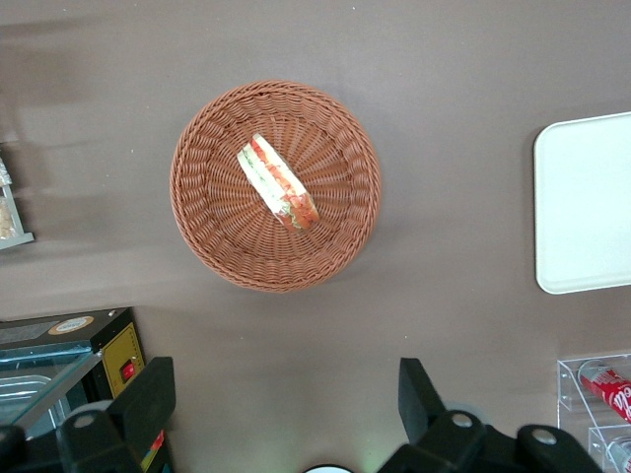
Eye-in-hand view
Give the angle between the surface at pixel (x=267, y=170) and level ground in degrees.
about 48 deg

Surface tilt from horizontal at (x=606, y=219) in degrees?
about 0 deg

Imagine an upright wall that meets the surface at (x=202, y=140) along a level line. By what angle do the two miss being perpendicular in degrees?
about 63 deg

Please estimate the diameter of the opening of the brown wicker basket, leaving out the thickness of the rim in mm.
about 274 millimeters

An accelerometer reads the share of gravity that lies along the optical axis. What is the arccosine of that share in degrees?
about 13 deg

